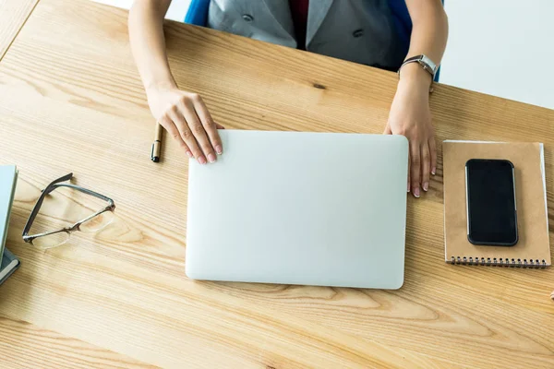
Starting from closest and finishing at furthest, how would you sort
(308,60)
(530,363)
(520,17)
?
1. (530,363)
2. (308,60)
3. (520,17)

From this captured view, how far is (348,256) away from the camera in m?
0.74

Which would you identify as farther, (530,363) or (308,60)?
(308,60)

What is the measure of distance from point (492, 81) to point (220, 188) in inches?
48.5

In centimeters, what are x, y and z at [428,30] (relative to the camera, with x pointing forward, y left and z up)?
(90, -27, 27)

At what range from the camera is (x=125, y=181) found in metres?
0.82

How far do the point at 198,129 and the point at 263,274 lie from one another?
0.25 meters

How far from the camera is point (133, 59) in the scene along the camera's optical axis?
0.90 m

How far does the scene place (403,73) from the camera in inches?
33.9

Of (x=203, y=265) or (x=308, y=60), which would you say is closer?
(x=203, y=265)

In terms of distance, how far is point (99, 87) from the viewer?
2.89 feet

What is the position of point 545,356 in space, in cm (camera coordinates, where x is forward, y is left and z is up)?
(71, -38, -24)

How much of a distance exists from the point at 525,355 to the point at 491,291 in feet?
0.31

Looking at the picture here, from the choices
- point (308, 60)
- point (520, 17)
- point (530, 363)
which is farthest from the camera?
point (520, 17)

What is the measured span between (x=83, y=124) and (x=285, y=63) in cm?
36

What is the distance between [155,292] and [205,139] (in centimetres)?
24

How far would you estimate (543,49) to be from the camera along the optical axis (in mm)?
1646

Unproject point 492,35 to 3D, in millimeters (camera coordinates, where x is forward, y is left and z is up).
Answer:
(1665, -714, 494)

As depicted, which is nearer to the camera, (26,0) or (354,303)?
(354,303)

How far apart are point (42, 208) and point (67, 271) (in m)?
0.12

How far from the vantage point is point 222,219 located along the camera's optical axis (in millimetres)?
745

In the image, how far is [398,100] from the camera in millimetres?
838

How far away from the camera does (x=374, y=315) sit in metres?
0.74
